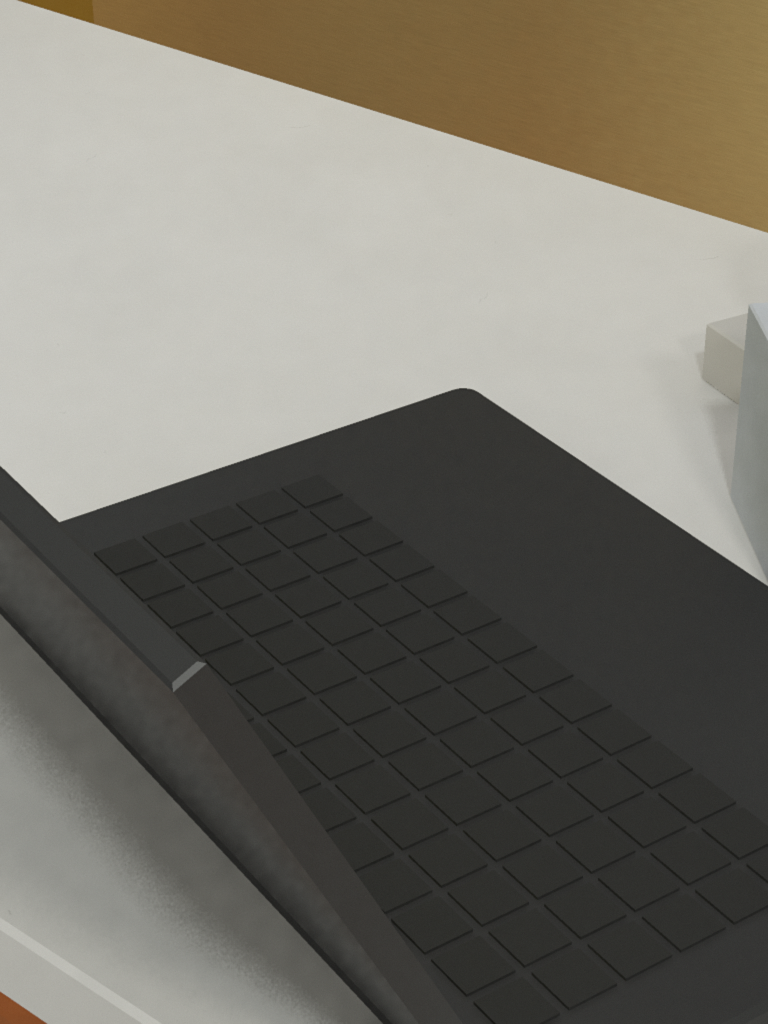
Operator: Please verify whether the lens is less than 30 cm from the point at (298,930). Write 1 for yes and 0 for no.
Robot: 0
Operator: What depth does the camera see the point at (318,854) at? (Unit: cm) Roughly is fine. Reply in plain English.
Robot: From the look of it, the point at (318,854) is 44 cm from the camera.
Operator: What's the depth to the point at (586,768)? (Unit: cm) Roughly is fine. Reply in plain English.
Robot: In camera coordinates, the point at (586,768) has a depth of 65 cm.
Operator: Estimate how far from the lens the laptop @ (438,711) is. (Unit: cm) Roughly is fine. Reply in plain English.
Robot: From the viewpoint of this photo, the laptop @ (438,711) is 67 cm away.
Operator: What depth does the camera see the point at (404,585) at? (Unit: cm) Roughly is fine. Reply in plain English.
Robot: The point at (404,585) is at a depth of 73 cm.
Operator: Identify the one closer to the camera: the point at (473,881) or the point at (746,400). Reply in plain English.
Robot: Between the point at (473,881) and the point at (746,400), the one that comes first in depth is the point at (473,881).
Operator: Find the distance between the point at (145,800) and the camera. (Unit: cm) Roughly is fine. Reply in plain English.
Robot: The camera is separated from the point at (145,800) by 65 cm.
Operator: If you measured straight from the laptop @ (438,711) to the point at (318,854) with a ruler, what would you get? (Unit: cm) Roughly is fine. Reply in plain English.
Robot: The point at (318,854) lies at a distance from the laptop @ (438,711) of about 24 cm.
